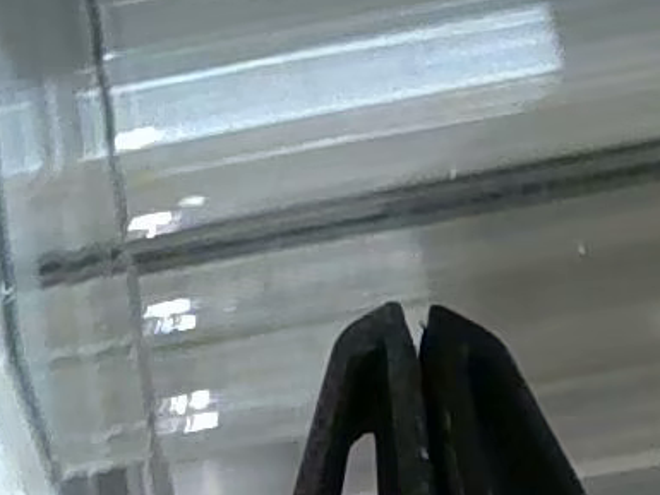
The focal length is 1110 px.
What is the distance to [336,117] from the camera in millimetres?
285

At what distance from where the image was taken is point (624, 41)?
0.284 m

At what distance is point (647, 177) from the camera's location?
0.305 meters

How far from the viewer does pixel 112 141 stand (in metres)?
0.282

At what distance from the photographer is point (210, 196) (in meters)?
0.291

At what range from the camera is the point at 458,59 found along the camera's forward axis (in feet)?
0.933

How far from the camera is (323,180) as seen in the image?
0.296 m

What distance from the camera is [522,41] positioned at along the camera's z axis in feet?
0.928
